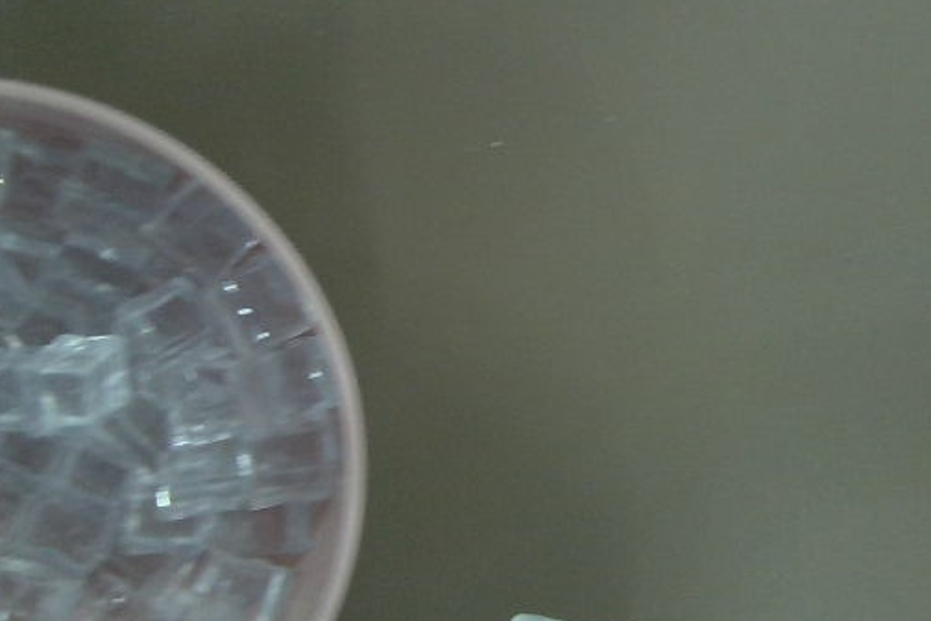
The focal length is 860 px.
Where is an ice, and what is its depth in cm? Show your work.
Pixel: (241, 596)
Edge pixels: (194, 590), (279, 611)
Size in pixels = √((279 - 194)² + (611 - 590)²) = 88 px
True size ≈ 2.8 cm
Depth = focal length · true size / size in pixels = 860 · 2.8 / 88 = 27.4 cm
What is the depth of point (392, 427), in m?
0.307
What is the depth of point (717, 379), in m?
0.318
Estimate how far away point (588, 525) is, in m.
0.316
